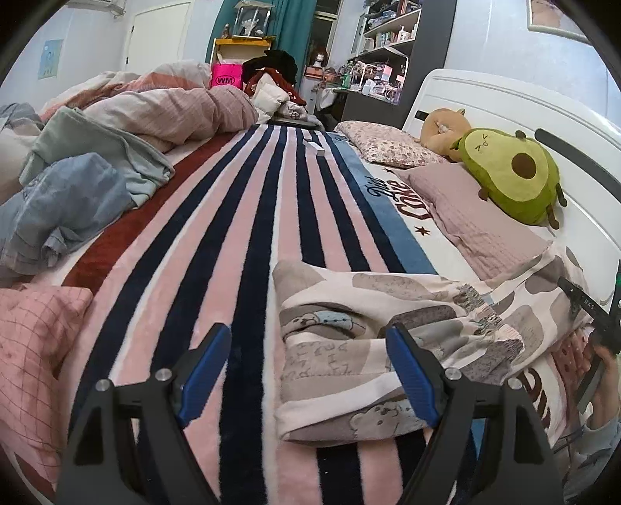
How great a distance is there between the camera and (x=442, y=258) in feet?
1.283

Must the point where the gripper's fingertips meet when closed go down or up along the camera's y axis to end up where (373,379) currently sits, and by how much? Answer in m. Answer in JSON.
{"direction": "down", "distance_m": 0.041}

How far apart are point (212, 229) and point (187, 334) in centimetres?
17.8

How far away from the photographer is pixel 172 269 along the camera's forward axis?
25.1 centimetres

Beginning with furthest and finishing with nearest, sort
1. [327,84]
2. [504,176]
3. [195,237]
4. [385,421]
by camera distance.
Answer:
[327,84] → [504,176] → [195,237] → [385,421]

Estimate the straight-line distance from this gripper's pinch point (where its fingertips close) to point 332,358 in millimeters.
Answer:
38

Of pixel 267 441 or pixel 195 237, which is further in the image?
pixel 195 237

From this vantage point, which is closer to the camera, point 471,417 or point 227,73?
point 471,417

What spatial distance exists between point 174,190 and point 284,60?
6.038 feet

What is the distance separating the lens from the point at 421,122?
107.5 centimetres

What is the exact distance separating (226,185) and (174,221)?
16.4cm

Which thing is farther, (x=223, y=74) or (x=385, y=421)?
(x=223, y=74)

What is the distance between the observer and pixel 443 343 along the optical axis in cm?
18.3

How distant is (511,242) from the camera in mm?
344

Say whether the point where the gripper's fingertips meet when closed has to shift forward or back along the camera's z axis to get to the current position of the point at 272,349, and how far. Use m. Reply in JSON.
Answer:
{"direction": "forward", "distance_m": 0.074}

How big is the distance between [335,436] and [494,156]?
763 millimetres

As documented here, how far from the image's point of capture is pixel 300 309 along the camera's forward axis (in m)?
0.198

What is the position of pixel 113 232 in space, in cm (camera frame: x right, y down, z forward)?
(-29.8, -4.5, 27.3)

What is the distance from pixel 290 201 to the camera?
0.448 metres

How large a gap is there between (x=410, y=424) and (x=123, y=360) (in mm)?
237

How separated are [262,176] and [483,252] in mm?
496

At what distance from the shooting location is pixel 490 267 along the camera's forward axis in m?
0.338

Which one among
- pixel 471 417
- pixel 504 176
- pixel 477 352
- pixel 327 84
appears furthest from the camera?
pixel 327 84

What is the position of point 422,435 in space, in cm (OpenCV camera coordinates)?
(10.2, 15.5, 15.2)

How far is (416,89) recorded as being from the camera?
3.542 ft

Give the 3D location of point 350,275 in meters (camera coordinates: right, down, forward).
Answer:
(0.048, 0.016, 0.266)

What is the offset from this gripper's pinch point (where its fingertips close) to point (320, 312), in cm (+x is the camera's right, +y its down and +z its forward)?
(1.0, 0.7, 6.4)
